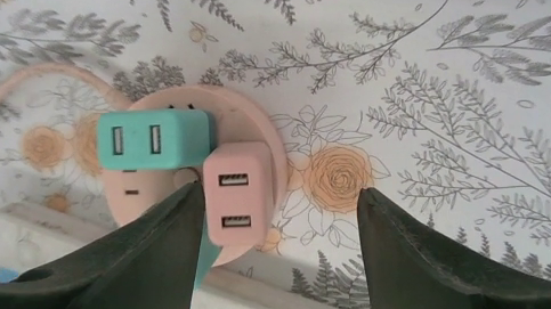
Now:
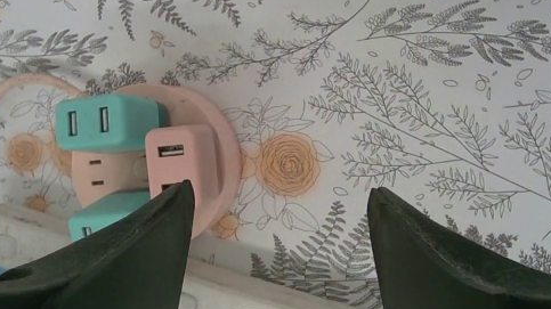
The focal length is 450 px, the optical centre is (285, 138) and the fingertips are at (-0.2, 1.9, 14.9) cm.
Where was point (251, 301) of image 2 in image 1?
out of view
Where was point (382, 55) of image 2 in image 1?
[453, 68]
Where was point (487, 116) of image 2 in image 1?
out of view
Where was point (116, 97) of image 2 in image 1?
[170, 115]
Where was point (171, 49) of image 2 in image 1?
[214, 44]
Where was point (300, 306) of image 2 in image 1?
out of view
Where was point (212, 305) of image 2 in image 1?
out of view
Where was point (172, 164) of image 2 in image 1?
[235, 194]
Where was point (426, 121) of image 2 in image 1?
[494, 143]
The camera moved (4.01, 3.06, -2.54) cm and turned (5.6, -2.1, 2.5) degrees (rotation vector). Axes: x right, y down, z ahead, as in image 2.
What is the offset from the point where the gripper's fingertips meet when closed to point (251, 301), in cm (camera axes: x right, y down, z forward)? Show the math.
Same point in image 1: out of view, so can't triangulate
Depth by eye ≈ 25.6 cm
Right of the camera = (x − centre x) × depth / focal length = (251 − 285) × 25.6 / 450 = -1.9 cm
Down from the camera = (y − centre y) × depth / focal length = (301 − 138) × 25.6 / 450 = 9.3 cm
Offset = (right, down, depth) − fingertips = (-1.9, 9.3, 25.6) − (-0.2, 1.9, 14.9) = (-1.7, 7.4, 10.7) cm
Between the fingers? no
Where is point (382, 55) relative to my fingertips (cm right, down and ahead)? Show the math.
Same point in image 1: (453, 68)
Lens distortion: small
Without the rotation = (453, 68) rotated by (-5.6, 2.1, -2.5) degrees = (468, 104)
Parallax in x = 468 − 382 = 86 px
Pixels from centre = 468 − 285 = 183 px
Depth = (focal length × move right − pixels from centre × move ahead) / parallax = (450 × 4.01 − 183 × (-2.54)) / 86 = (1804.5 − (-464.82)) / 86 = 2269.32 / 86 = 26.4 cm
Right of the camera = (x − centre x) × depth / focal length = (382 − 285) × 26.4 / 450 = 5.7 cm
Down from the camera = (y − centre y) × depth / focal length = (55 − 138) × 26.4 / 450 = -4.9 cm
Offset = (right, down, depth) − fingertips = (5.7, -4.9, 26.4) − (-0.2, 1.9, 14.9) = (5.9, -6.8, 11.5) cm
Between the fingers? no
